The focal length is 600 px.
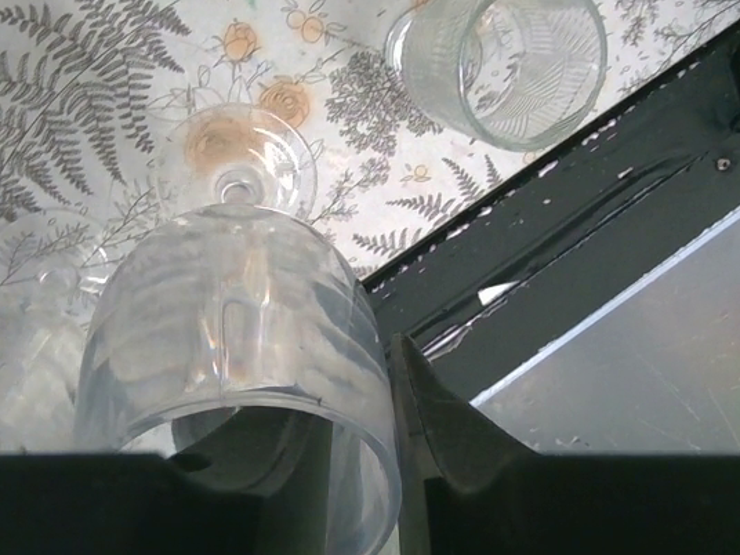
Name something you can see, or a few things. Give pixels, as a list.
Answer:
- wine glass (242, 332)

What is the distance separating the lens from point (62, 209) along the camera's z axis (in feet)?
1.025

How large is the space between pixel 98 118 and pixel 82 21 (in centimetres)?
4.6

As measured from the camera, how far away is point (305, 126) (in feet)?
1.085

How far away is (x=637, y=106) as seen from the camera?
0.381m

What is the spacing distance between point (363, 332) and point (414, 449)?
5.6 cm

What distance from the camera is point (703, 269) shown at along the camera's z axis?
0.447 metres

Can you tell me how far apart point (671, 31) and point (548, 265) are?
167mm

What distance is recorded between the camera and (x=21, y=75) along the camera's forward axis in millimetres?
285

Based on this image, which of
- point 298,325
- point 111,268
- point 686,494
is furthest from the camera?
point 111,268

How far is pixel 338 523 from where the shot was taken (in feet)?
0.427

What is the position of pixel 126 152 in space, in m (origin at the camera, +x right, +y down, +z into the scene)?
(-0.128, -0.066, 0.311)

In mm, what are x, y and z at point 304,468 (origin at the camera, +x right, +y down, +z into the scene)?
(-8, 24, 75)

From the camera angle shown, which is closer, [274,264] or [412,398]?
[412,398]

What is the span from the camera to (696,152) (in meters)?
0.405

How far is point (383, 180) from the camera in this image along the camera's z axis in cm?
35.5

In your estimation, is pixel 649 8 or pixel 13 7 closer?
pixel 13 7

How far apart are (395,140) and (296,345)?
25.3 centimetres
